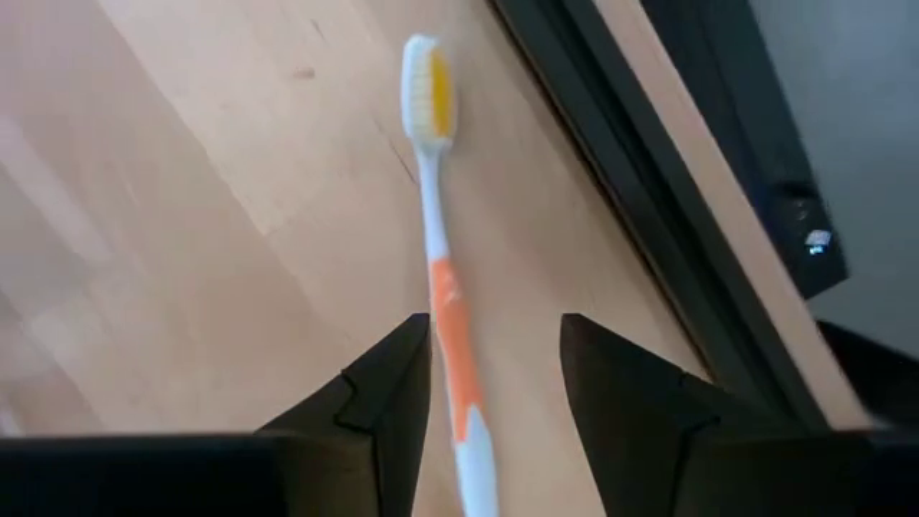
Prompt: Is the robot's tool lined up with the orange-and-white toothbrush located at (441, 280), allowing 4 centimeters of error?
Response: yes

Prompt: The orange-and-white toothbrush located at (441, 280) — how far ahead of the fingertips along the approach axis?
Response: 4.1 centimeters

